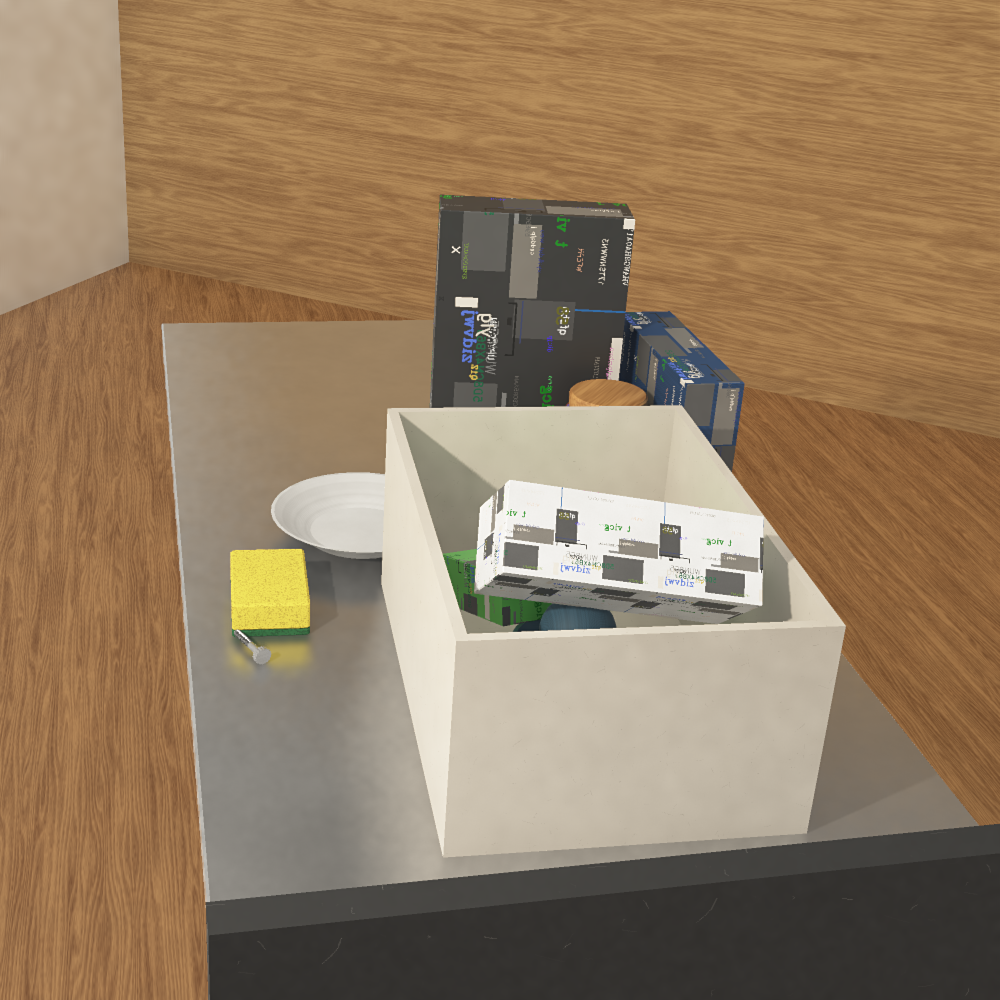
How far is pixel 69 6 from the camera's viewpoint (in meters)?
4.156

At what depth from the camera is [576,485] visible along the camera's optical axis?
4.388ft

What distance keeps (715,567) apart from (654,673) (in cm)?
9.5

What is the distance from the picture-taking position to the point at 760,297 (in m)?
3.934

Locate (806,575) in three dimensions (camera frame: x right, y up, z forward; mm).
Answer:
(214, -53, 1057)

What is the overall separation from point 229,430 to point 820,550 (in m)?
1.844

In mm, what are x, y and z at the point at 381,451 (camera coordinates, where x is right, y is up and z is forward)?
(-127, 52, 1616)

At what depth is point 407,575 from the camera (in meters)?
1.174

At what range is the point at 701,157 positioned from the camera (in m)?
3.855

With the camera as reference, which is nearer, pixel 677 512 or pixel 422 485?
pixel 677 512

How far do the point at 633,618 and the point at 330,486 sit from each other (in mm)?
349

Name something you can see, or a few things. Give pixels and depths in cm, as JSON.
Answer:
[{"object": "box", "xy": [619, 553], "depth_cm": 101.8}, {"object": "bolt", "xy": [257, 651], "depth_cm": 121.7}]

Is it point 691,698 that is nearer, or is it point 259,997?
point 259,997

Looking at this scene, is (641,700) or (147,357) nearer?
(641,700)

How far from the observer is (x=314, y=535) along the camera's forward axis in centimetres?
142.3

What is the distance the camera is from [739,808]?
41.27 inches

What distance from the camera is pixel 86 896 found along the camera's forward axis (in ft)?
6.873

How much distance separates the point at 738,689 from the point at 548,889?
384 mm
